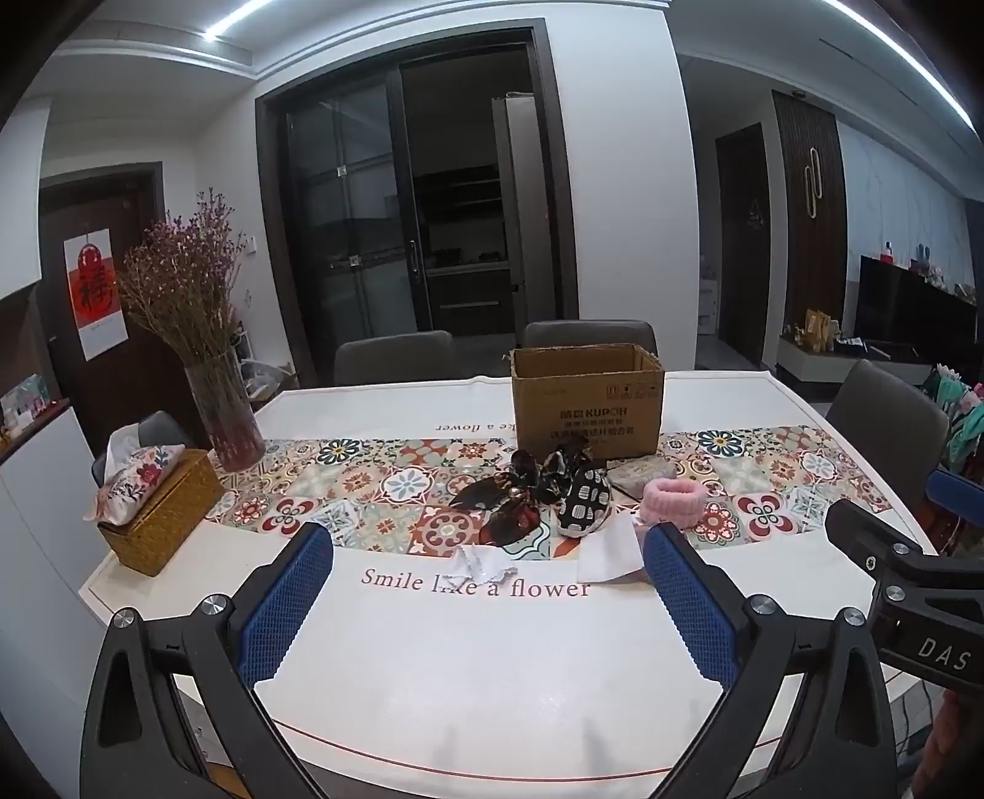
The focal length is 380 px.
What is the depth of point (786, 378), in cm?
215.9
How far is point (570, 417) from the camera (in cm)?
55.7
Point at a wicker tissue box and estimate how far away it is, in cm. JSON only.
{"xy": [179, 500], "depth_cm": 48.4}
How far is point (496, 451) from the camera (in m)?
0.660
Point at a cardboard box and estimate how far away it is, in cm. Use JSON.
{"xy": [599, 392], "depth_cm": 53.5}
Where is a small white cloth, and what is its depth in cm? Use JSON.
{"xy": [480, 564], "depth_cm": 42.5}
